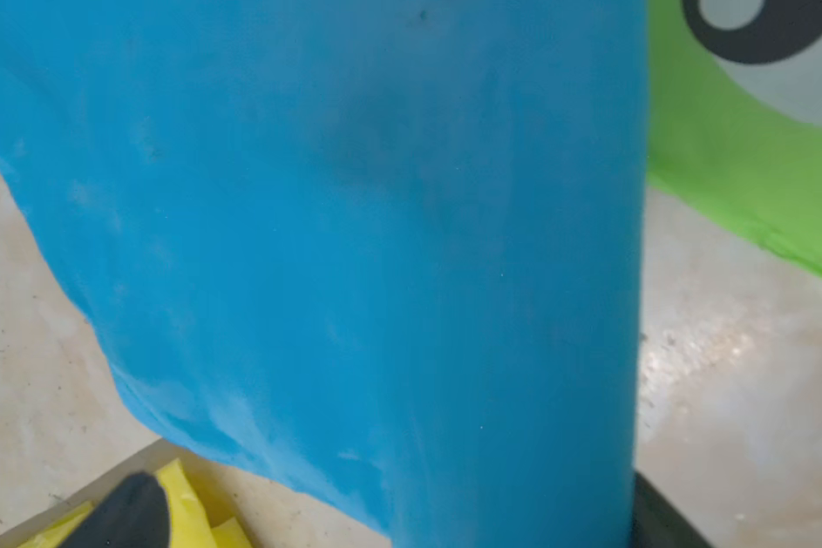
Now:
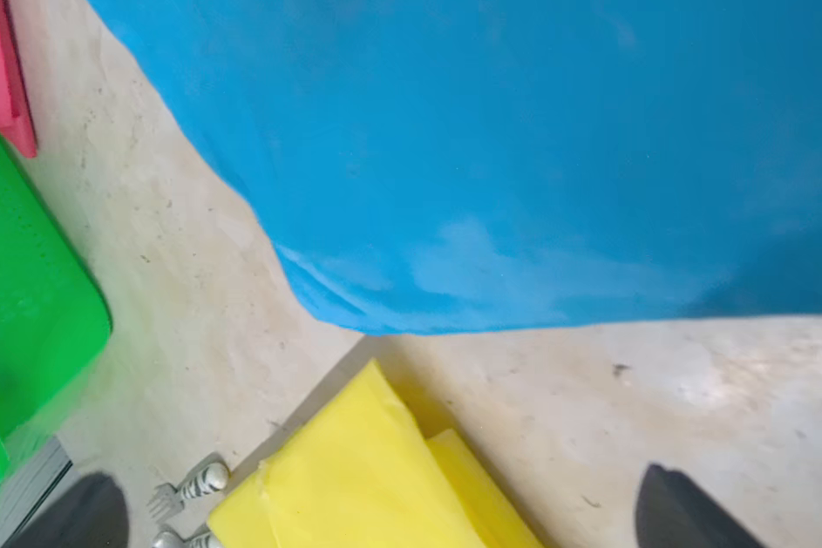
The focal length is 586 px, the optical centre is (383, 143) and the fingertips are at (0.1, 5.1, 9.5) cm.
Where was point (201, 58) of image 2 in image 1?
[74, 200]
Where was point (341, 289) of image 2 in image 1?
[154, 410]
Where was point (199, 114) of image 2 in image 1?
[58, 239]
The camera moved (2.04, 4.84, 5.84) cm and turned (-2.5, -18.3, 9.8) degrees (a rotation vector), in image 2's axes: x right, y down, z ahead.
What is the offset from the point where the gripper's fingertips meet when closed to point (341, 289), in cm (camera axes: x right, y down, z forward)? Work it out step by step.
In image 1: (154, 410)
Lens distortion: small, but non-square pixels can throw off triangulation
Estimated depth ~ 19.3 cm
Right of the camera ~ -1.4 cm
Down from the camera ~ 4.5 cm
Offset = (right, down, depth) - fingertips = (-1.4, 4.5, 19.3) - (0.1, 5.1, 9.5) = (-1.5, -0.6, 9.8) cm
Between the fingers? no
